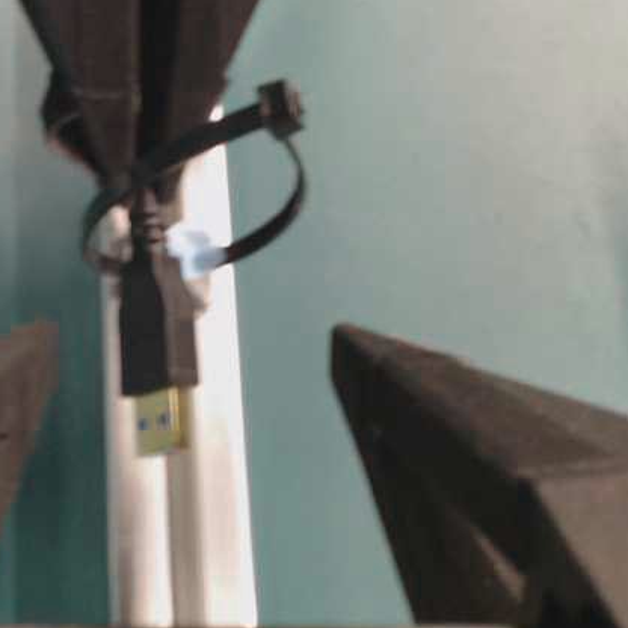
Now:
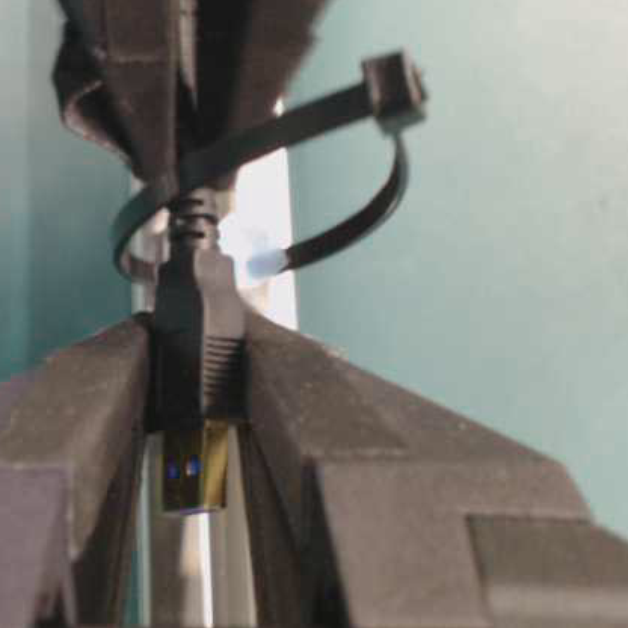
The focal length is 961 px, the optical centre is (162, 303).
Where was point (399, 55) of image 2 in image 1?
[283, 83]
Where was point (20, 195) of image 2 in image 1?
[9, 217]
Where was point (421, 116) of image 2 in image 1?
[301, 126]
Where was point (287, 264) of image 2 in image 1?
[225, 260]
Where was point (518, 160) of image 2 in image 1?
[426, 186]
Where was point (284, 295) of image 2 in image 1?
[224, 284]
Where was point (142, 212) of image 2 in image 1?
[104, 206]
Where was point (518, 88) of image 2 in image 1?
[425, 127]
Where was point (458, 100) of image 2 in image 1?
[375, 137]
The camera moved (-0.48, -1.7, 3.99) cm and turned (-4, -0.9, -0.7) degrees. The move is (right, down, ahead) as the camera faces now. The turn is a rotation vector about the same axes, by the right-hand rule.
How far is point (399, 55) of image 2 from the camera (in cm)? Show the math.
Same point in image 1: (283, 83)
Lens distortion: small
With the camera's turn undone = (283, 83) rotated by (4, 0.9, 0.7) degrees = (304, 12)
Parallax in x = 304 − 399 = -95 px
Pixels from centre = 304 − 162 = 142 px
Depth = (focal length × move right − pixels from centre × move ahead) ÷ parallax = (961 × (-0.48) − 142 × 3.99) ÷ (-95) = (-461.28 − 566.58) ÷ (-95) = -1027.86 ÷ (-95) = 10.8 cm
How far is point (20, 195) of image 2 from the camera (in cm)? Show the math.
Same point in image 1: (9, 217)
Lens distortion: small
With the camera's turn undone = (9, 217) rotated by (4, 0.9, 0.7) degrees = (25, 147)
Parallax in y = 147 − 195 = -48 px
Pixels from centre = 147 − 303 = -156 px
Depth = (focal length × move down − pixels from centre × move ahead) ÷ parallax = (961 × (-1.7) − (-156) × 3.99) ÷ (-48) = (-1633.7 − (-622.44)) ÷ (-48) = -1011.26 ÷ (-48) = 21.1 cm
